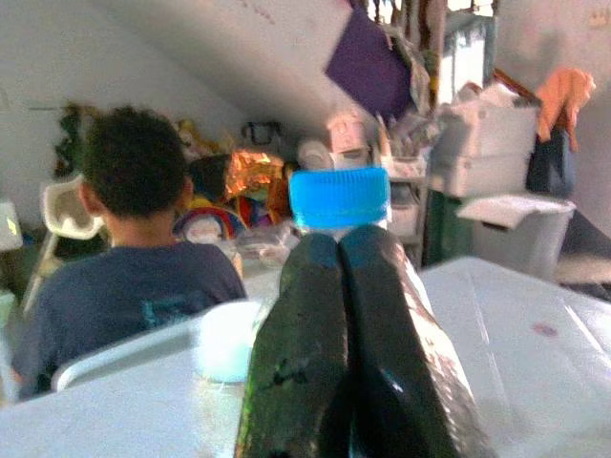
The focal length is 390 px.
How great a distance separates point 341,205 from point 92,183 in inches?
26.00

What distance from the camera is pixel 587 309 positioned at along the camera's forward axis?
45.1 cm

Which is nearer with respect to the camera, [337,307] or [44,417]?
[337,307]

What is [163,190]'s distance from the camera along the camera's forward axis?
672mm

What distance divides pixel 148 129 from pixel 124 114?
47 millimetres

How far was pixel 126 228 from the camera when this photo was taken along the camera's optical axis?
662 millimetres

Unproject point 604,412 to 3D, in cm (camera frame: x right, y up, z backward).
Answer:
(24.0, -15.2, -30.8)

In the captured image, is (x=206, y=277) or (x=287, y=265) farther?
(x=206, y=277)

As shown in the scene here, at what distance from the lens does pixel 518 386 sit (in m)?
0.334

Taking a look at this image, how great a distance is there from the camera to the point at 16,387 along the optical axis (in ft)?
1.899

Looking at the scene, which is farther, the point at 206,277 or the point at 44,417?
the point at 206,277

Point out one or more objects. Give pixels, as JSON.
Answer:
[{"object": "blue-capped water bottle", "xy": [339, 197]}]

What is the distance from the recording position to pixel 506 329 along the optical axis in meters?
0.418

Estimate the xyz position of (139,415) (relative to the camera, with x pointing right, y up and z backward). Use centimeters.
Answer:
(-12.8, -15.0, -29.9)

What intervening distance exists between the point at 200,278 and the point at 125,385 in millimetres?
327

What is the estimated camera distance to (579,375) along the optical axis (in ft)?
1.144

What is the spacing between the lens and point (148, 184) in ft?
2.151

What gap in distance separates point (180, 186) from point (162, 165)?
0.053 metres
